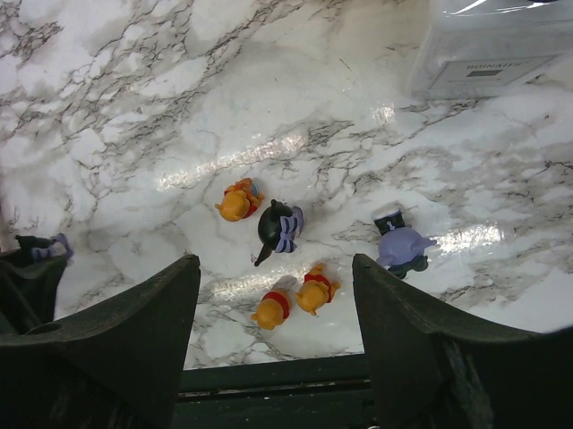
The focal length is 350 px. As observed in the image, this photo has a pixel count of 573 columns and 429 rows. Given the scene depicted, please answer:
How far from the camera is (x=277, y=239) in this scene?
0.894 ft

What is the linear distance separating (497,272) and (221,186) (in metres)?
0.253

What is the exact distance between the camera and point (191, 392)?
0.390 meters

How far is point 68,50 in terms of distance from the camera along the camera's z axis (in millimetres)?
353

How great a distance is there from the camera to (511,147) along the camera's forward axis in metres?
0.272

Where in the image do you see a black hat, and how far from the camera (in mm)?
[272, 227], 271 mm

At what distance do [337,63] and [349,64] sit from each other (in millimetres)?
11

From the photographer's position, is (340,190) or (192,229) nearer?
(340,190)

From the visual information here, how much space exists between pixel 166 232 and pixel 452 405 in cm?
33.5

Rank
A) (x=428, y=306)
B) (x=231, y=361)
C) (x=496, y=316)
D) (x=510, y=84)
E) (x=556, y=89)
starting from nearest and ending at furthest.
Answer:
(x=428, y=306) → (x=510, y=84) → (x=556, y=89) → (x=496, y=316) → (x=231, y=361)

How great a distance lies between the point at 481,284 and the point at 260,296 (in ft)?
0.646

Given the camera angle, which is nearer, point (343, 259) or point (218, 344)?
point (343, 259)

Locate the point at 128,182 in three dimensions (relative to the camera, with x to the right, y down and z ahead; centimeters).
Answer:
(-16.5, -3.5, 36.0)

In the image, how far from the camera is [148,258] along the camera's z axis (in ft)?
1.211

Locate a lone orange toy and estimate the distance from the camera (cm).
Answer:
[235,201], 28.8 cm

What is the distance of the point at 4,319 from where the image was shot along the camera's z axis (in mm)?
248

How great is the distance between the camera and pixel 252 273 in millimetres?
343

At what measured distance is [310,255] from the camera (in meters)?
0.325

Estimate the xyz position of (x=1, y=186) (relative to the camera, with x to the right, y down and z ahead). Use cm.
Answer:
(-33.4, -3.5, 40.3)
